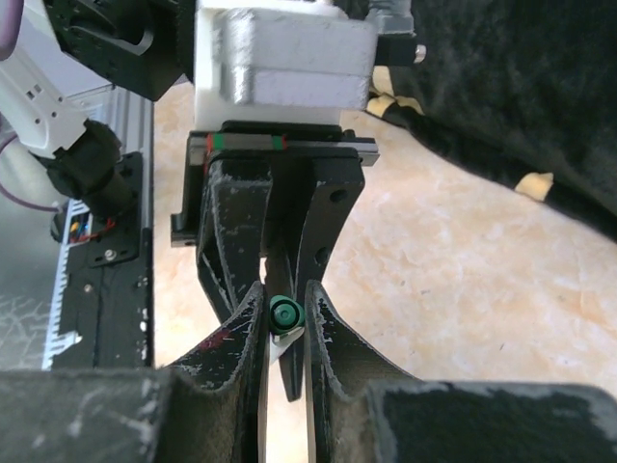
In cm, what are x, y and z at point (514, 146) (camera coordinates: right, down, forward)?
(23.5, -9.7, 48.0)

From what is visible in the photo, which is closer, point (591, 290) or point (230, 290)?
point (230, 290)

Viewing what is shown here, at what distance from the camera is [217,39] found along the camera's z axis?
4.55 inches

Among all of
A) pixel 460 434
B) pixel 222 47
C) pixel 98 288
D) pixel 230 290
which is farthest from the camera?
pixel 98 288

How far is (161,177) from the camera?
2.035 feet

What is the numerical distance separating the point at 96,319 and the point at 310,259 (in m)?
0.415

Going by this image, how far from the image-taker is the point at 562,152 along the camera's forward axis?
0.431 m

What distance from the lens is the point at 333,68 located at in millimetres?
111

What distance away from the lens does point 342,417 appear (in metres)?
0.048

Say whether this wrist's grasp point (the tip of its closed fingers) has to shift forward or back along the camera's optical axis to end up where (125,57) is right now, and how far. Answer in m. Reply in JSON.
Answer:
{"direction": "forward", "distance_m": 0.061}

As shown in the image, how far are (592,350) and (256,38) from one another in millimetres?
438

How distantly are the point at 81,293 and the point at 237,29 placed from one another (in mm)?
516

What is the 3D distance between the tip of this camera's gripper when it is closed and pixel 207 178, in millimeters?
52

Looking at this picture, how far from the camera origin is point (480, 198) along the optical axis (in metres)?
0.508

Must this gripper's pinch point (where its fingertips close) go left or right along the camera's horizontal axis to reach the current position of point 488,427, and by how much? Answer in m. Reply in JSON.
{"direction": "right", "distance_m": 0.021}

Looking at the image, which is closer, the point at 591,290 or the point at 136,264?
the point at 591,290

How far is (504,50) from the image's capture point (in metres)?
0.423

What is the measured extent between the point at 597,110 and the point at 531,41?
0.292 feet

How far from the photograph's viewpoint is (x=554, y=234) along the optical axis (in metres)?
0.466

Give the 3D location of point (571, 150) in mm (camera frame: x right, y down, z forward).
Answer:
(263, -81, 421)

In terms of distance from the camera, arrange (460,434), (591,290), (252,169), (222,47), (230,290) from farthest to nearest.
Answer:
(591,290)
(230,290)
(252,169)
(222,47)
(460,434)

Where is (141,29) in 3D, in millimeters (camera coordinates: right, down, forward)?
(-82, -99, 201)

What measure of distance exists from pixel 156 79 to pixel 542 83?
1.209 feet

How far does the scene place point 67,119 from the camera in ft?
1.497

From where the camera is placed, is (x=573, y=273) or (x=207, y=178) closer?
(x=207, y=178)

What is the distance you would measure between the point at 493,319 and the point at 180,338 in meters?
0.340

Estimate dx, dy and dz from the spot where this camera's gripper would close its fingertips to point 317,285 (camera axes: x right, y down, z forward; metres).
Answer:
(0.010, -0.004, -0.013)
